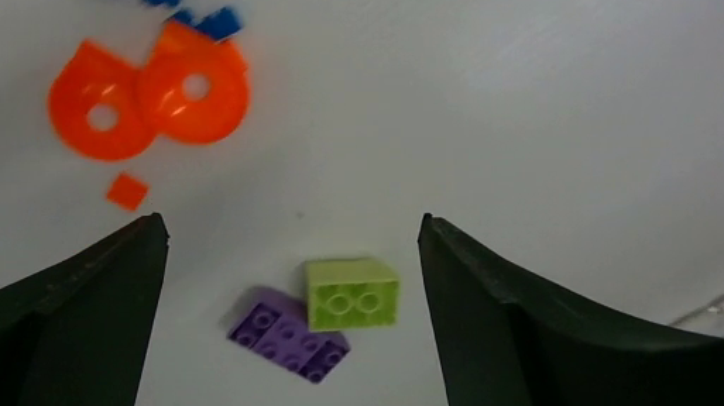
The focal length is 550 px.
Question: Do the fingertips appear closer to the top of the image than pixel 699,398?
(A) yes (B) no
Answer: A

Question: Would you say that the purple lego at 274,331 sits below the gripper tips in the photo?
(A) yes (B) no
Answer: A

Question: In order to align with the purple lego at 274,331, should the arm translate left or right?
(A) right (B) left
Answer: B

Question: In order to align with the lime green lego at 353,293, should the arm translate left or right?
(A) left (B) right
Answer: B

